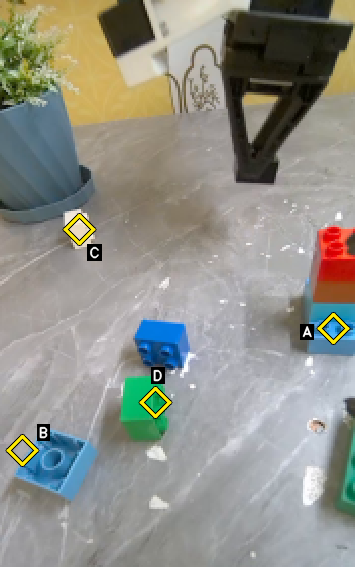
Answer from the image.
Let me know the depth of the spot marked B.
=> 21.9 cm
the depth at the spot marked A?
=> 24.0 cm
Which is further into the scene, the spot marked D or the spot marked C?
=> the spot marked C
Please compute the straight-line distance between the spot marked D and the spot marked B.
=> 9.8 cm
